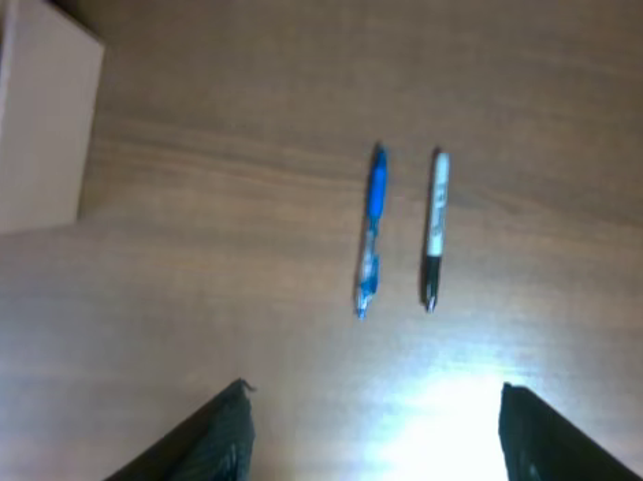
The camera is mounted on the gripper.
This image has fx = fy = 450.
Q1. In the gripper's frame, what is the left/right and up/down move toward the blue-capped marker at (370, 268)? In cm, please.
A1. 1.0 cm to the left / 10.5 cm down

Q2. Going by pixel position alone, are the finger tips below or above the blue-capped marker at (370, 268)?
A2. below

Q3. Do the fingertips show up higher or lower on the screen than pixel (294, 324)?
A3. lower

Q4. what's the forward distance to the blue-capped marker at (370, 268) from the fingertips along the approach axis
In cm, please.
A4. 26.4 cm

